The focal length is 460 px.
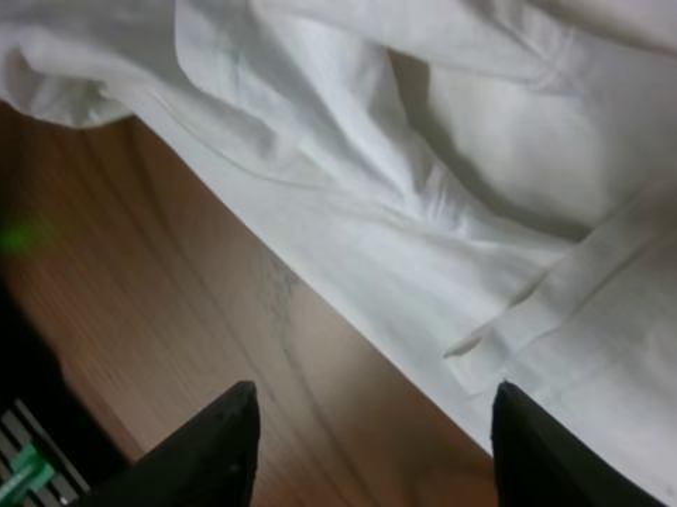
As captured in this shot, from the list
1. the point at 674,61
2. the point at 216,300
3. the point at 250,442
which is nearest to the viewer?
the point at 250,442

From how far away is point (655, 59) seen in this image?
0.413 ft

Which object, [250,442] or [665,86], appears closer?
[250,442]

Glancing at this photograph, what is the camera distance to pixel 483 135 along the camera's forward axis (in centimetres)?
14.9

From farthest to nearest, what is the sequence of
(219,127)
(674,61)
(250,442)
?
(219,127), (674,61), (250,442)

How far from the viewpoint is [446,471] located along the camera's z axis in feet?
0.62

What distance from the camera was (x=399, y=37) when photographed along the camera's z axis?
0.401 feet

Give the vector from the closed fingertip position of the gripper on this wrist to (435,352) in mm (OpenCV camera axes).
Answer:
(29, 3, 78)

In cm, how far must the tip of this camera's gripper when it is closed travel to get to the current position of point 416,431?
10.8

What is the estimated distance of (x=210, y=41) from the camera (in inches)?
5.52

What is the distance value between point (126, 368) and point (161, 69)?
6.34 inches

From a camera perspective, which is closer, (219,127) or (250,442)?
(250,442)

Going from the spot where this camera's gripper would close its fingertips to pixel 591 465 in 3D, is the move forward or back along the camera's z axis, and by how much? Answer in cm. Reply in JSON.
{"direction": "back", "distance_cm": 3.4}

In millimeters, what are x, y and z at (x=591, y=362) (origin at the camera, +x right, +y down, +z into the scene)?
(87, 38, 150)

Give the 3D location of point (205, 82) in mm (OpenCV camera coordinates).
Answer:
(-42, -54, 148)

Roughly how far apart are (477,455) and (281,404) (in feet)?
0.30

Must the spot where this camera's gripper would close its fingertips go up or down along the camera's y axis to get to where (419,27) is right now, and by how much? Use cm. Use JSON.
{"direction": "up", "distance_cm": 9.4}

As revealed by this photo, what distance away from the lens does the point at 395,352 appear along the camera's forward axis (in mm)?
179

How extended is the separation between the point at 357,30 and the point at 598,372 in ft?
0.45

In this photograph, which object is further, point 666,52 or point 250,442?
point 666,52

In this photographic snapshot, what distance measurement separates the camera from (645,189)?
0.443 ft

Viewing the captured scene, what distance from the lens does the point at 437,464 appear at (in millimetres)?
191

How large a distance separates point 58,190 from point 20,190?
27 mm

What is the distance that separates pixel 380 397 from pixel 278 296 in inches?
2.41

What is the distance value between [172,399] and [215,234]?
97mm

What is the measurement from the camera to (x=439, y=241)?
6.30 inches

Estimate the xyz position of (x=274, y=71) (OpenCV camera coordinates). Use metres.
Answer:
(-0.020, -0.057, 0.144)
